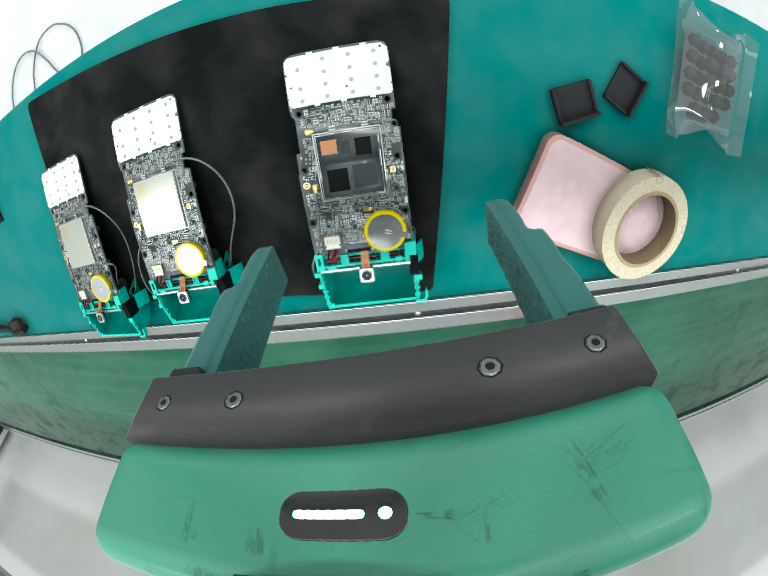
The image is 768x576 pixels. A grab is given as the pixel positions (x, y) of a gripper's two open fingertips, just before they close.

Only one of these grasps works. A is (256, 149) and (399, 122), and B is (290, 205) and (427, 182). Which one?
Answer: B

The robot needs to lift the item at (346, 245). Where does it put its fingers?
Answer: [[289, 195], [424, 171]]

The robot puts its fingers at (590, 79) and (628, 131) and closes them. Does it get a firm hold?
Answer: No

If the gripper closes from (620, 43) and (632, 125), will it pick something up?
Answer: No

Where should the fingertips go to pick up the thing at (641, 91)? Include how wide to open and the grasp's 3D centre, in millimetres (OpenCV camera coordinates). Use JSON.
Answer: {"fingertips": [[604, 62], [643, 112]], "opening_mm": 48, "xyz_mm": [157, -130, 166]}

